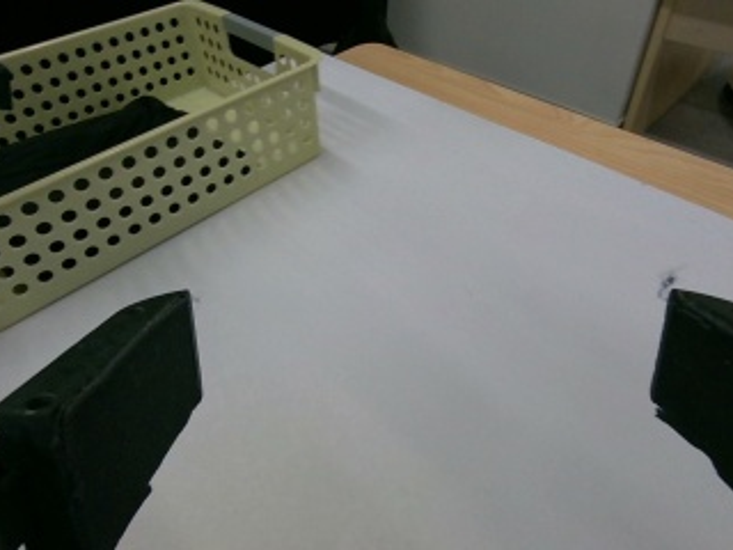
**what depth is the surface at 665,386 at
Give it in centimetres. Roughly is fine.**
9 centimetres

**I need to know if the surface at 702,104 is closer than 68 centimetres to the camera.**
no

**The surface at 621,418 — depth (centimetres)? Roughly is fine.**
24 centimetres

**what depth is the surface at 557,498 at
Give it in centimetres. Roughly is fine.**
22 centimetres

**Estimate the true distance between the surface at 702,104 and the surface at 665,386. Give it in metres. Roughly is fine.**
1.89 metres

